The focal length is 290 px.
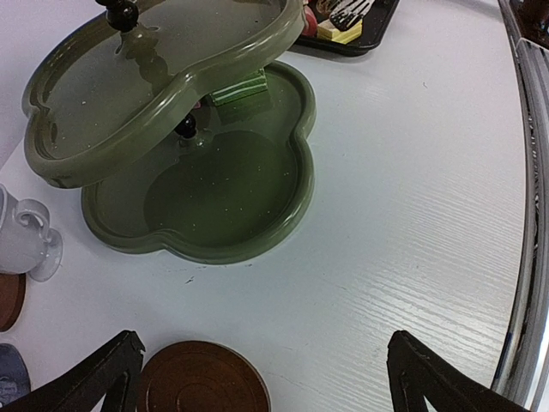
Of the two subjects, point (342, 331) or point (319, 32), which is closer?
point (342, 331)

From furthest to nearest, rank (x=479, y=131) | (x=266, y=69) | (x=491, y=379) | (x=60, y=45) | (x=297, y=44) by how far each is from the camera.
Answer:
1. (x=297, y=44)
2. (x=266, y=69)
3. (x=479, y=131)
4. (x=60, y=45)
5. (x=491, y=379)

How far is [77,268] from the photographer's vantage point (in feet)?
0.842

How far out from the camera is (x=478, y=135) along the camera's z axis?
0.853 ft

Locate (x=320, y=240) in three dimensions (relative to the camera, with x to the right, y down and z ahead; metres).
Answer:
(0.045, 0.033, 0.237)

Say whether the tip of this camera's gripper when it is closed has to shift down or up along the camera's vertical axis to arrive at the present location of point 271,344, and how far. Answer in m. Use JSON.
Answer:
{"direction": "down", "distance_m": 0.057}

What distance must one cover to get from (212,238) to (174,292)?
2.28 inches

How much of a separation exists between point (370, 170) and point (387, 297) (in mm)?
116

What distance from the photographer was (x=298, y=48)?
35.8cm

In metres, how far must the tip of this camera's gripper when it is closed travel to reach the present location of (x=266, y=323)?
0.126

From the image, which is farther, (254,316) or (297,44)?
(297,44)

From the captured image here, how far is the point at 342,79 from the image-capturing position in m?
0.318

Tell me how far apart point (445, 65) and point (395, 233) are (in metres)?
0.264

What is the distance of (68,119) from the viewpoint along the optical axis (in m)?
0.163

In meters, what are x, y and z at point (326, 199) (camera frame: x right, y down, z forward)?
(0.053, -0.001, 0.253)

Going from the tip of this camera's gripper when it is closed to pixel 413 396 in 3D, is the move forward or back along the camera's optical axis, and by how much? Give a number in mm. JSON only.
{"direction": "back", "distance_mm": 19}

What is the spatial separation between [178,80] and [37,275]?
283 mm

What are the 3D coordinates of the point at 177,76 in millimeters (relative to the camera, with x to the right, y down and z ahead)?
(-44, -62, 133)

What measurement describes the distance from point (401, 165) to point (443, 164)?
47 millimetres

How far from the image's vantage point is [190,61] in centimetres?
15.8

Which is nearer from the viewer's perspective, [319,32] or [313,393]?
[313,393]

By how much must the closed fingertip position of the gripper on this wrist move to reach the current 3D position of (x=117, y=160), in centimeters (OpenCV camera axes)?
(-7.1, -7.3, 3.5)

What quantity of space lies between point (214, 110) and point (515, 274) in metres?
0.355

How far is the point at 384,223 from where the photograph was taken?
0.769 ft

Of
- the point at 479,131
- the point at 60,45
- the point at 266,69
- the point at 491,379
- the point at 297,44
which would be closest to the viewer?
the point at 491,379

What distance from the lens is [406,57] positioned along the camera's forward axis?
0.327 m

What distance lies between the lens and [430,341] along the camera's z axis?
0.607ft
